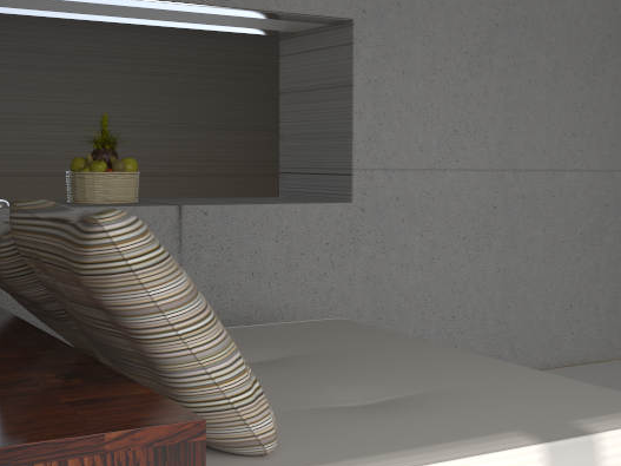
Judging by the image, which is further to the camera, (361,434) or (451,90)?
(451,90)

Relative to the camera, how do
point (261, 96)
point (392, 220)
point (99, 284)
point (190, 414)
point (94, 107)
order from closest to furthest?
1. point (190, 414)
2. point (99, 284)
3. point (392, 220)
4. point (94, 107)
5. point (261, 96)

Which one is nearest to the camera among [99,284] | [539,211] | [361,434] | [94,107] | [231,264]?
[99,284]

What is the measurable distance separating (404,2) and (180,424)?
3.87 m

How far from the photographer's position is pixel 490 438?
2.66m

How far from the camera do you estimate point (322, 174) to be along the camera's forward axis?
18.8 feet

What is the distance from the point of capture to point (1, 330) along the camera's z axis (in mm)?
3212

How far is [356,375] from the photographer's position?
11.4 ft

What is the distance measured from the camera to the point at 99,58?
8946 millimetres

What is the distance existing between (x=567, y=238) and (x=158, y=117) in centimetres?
431

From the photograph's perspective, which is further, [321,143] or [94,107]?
[94,107]

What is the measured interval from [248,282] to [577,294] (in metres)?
2.18

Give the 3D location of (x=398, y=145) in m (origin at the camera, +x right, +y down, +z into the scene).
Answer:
(0.47, -0.47, 5.56)

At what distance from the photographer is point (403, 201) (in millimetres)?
5592

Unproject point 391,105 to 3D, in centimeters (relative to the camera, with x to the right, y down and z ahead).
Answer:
(43, -68, 552)

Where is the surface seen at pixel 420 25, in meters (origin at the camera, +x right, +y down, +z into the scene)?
(0.59, -1.12, 5.57)

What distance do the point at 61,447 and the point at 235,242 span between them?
126 inches

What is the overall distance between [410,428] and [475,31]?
3.47m

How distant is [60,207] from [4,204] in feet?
6.84

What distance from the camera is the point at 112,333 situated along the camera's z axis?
8.33ft

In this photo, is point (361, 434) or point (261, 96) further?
point (261, 96)

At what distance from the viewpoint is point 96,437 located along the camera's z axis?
2001 millimetres

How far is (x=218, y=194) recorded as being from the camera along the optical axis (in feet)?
31.2
